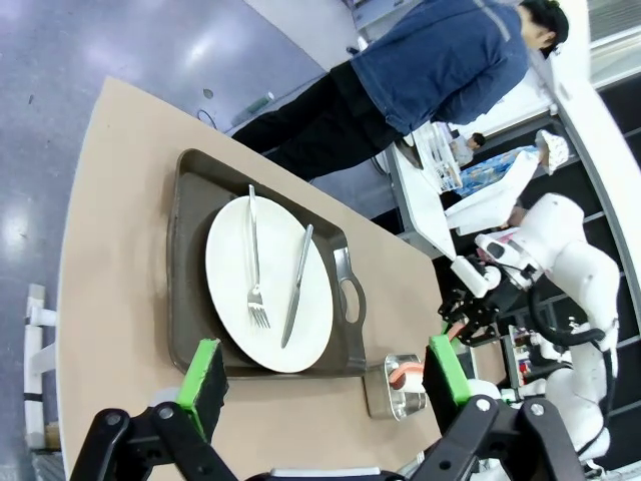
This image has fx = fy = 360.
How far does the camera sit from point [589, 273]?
Approx. 475 mm
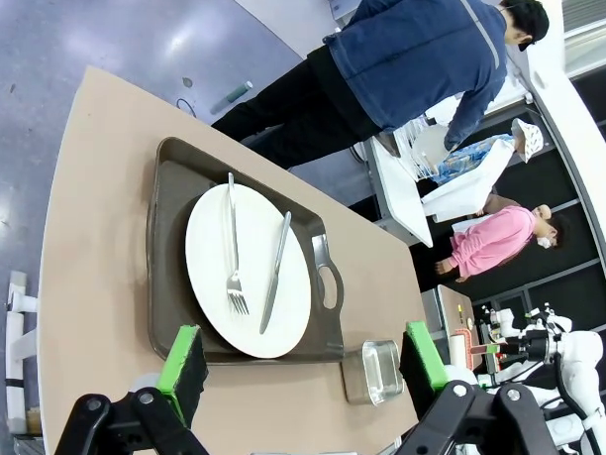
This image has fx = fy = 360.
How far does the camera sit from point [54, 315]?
Approx. 268 mm
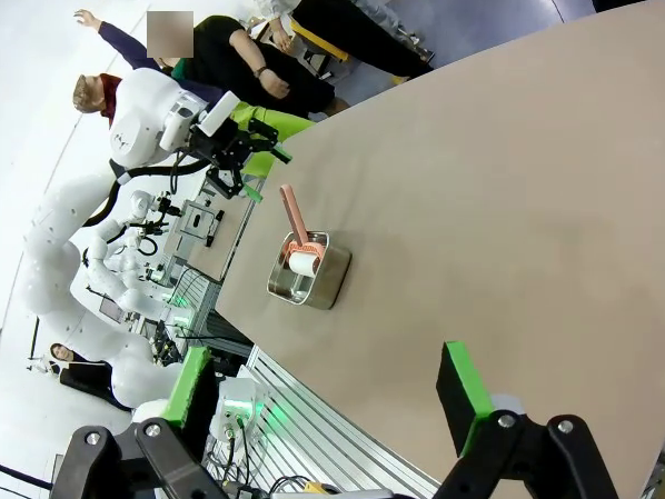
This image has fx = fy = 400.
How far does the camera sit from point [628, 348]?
Approx. 264 mm
